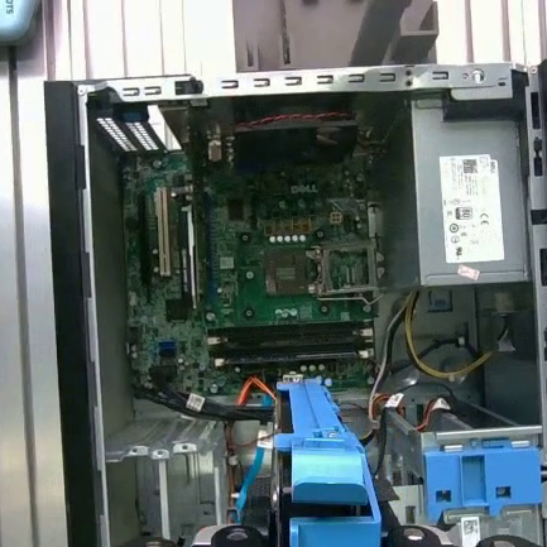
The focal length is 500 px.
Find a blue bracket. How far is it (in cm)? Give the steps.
Pixel: (490, 476)
Edges: (424, 485), (540, 473)
Apparent size = √((540 − 424)² + (485 − 473)²) = 117 px
Actual size ≈ 8.2 cm
Depth = focal length × actual size / apparent size = 500 × 8.2 / 117 = 35.0 cm
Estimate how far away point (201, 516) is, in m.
0.510
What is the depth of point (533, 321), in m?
0.360
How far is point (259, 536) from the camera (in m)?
0.112
